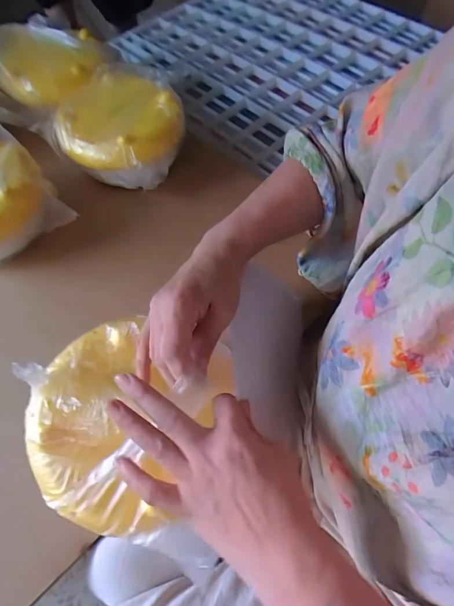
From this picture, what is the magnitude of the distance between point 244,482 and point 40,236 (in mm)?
427

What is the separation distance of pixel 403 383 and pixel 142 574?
0.30 metres

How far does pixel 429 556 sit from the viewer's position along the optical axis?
214 millimetres

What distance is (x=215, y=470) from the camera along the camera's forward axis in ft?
0.77

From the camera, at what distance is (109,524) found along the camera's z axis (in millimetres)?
286

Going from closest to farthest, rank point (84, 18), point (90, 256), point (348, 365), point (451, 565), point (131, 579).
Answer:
point (451, 565) < point (348, 365) < point (131, 579) < point (90, 256) < point (84, 18)

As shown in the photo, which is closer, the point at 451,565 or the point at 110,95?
the point at 451,565

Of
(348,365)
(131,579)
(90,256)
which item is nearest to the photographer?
(348,365)

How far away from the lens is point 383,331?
0.803 ft

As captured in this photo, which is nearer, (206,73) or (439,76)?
(439,76)

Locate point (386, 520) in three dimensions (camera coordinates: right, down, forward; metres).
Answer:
(0.113, 0.154, 0.255)

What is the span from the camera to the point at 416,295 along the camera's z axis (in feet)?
0.72

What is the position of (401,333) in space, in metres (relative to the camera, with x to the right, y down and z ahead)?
(0.113, 0.020, 0.232)

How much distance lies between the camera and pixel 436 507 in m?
0.21

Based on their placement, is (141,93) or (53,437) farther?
(141,93)

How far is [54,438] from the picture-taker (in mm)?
291

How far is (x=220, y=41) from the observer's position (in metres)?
0.81

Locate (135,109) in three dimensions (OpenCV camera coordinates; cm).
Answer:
(-13.1, -27.8, 51.7)

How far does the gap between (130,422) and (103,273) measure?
30.9cm

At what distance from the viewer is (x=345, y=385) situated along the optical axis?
0.907 ft

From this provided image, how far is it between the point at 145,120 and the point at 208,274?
339 millimetres

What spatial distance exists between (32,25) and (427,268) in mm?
720

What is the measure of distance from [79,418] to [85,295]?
26.2cm
